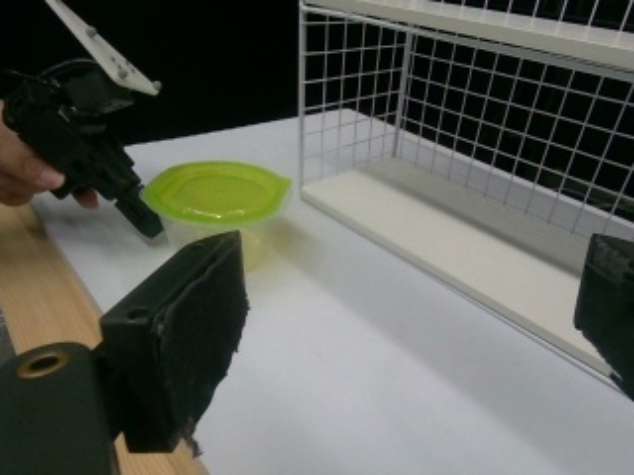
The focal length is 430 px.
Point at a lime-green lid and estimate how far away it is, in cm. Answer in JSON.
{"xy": [226, 192], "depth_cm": 34.0}
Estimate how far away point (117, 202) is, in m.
0.343
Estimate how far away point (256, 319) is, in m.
0.311
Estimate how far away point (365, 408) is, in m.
0.256
